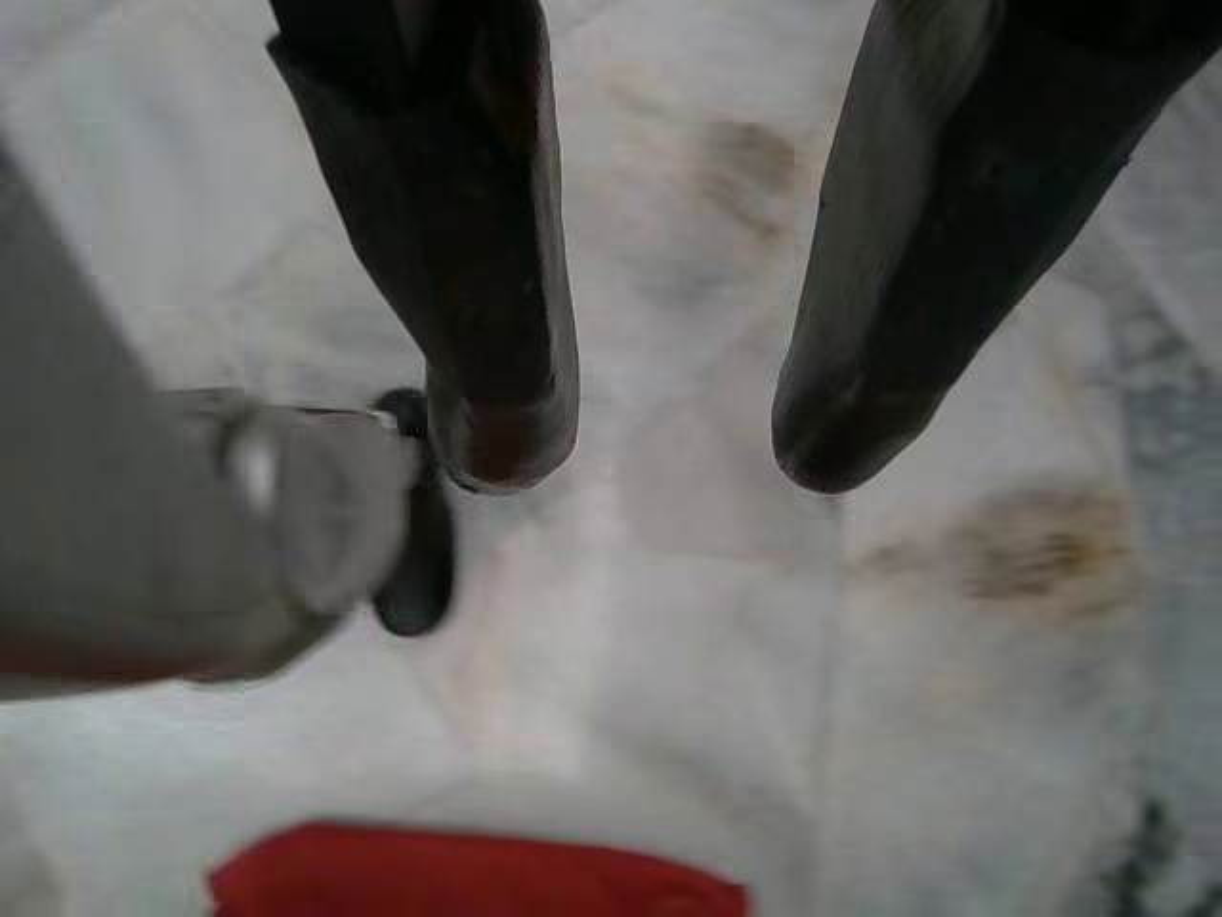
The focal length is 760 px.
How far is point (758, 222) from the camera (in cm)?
63.7
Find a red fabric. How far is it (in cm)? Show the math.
Position in the image: (312, 870)
Edge pixels: (214, 871), (699, 871)
Span in the image = 699 - 214 = 485 px
Actual span ≈ 35.7 cm
Distance = focal length × actual span / span in the image = 760 × 35.7 / 485 = 55.9 cm
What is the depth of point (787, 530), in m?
0.62
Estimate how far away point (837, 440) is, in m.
0.09
